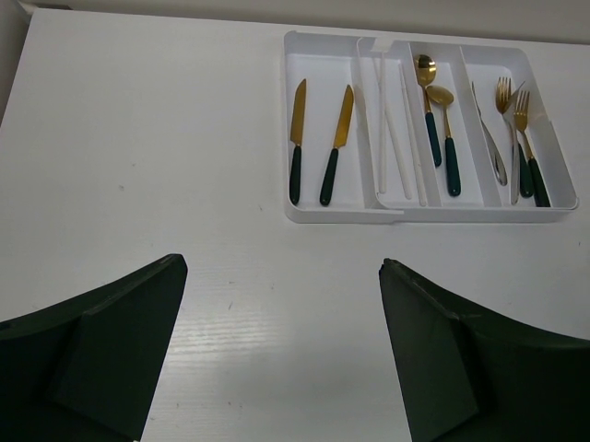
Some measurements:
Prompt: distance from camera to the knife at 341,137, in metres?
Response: 0.481 metres

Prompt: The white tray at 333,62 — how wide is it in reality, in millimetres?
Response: 367 millimetres

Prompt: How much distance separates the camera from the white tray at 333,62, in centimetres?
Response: 53.0 centimetres

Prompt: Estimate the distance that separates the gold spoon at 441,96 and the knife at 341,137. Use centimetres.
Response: 16.7 centimetres

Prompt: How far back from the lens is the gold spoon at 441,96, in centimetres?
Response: 51.6 centimetres

